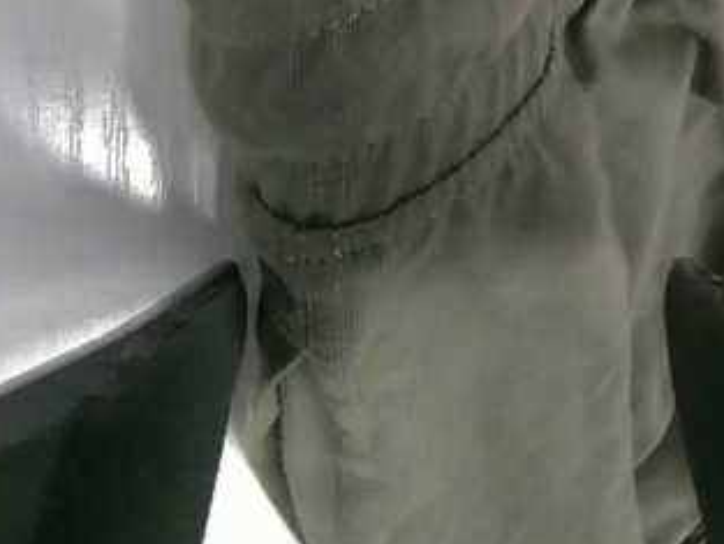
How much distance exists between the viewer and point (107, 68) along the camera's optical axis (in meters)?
0.128

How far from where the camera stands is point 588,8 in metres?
0.179

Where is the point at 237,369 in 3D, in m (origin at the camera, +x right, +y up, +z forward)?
(-0.020, -0.015, 0.152)

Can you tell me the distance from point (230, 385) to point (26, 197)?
4.2 centimetres

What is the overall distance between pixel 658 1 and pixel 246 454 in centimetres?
13.0

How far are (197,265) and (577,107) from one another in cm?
8.6

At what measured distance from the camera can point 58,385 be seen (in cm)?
10.1

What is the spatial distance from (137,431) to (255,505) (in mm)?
96

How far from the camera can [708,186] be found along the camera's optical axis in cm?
25.5

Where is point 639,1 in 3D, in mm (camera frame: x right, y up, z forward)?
(61, 60, 191)

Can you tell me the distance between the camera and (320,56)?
13.5cm

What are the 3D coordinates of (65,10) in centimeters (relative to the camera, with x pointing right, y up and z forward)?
(-3.9, 3.4, 12.0)

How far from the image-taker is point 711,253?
268 millimetres

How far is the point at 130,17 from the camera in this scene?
0.126m

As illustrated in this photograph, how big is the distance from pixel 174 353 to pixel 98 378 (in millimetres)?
18

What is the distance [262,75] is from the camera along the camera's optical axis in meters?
0.133

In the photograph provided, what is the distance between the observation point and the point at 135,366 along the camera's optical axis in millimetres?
107

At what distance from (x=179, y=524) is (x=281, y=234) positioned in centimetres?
4.9
